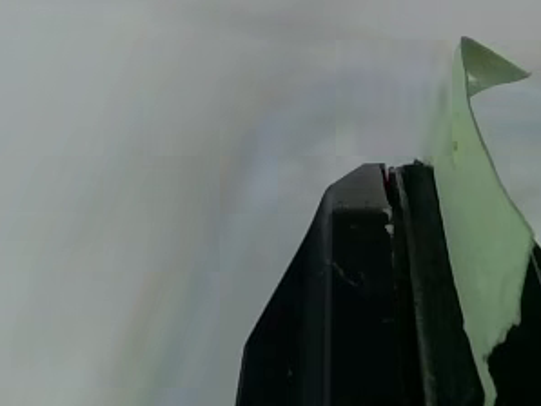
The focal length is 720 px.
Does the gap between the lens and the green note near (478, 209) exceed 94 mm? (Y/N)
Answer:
N
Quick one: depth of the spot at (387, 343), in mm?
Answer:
I'd estimate 62 mm.
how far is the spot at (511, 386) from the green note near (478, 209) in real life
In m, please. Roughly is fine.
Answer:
It comes to 0.02 m.
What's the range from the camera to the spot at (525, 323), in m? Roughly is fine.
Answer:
Looks like 0.06 m.
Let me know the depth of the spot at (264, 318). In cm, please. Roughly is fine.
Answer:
7 cm.
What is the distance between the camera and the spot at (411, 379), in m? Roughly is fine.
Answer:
It's 0.06 m away.
